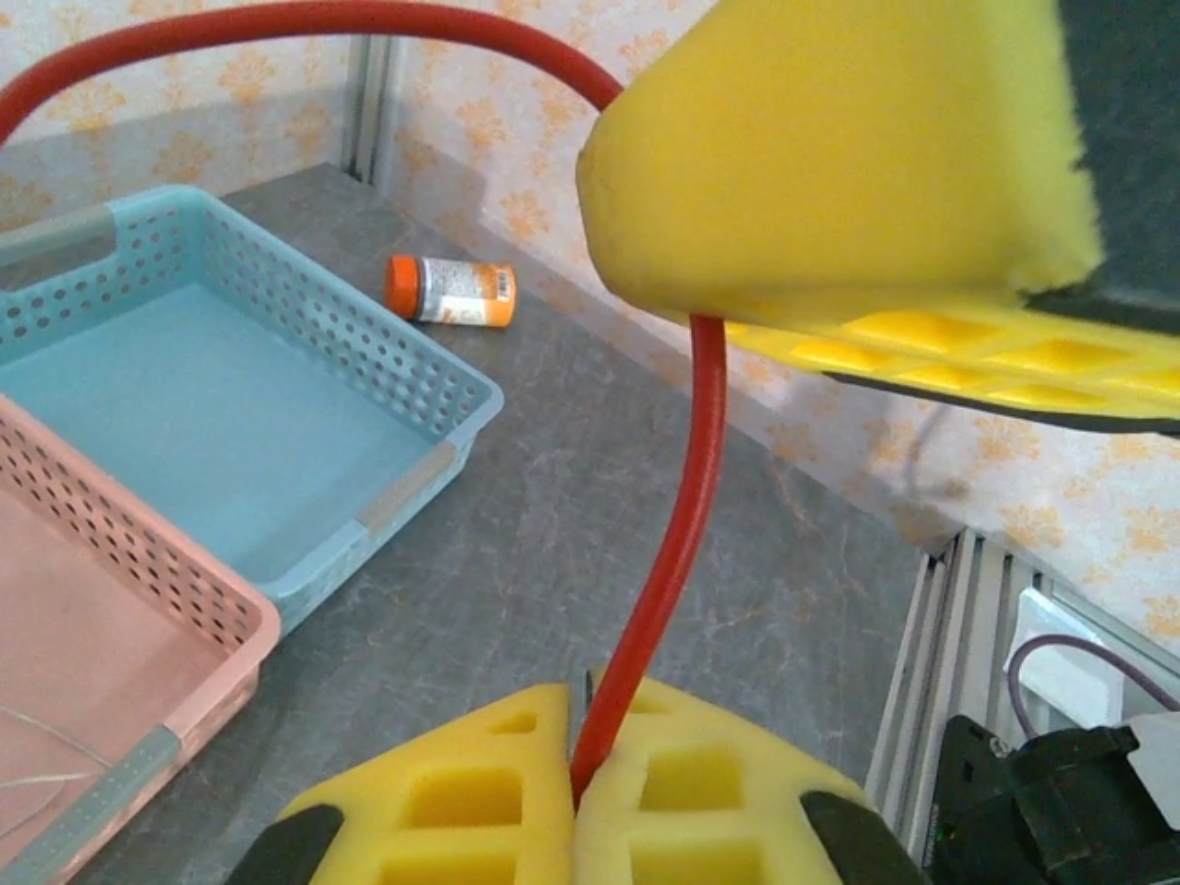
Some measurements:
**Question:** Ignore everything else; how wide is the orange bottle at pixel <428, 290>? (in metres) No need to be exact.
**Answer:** I'd put it at 0.05 meters.

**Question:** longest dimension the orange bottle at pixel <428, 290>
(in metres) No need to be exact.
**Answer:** It's 0.11 meters long.

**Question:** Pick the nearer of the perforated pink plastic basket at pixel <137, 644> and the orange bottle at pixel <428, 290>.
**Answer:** The closer one is the perforated pink plastic basket.

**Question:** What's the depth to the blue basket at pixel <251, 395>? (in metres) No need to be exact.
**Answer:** Around 0.51 meters.

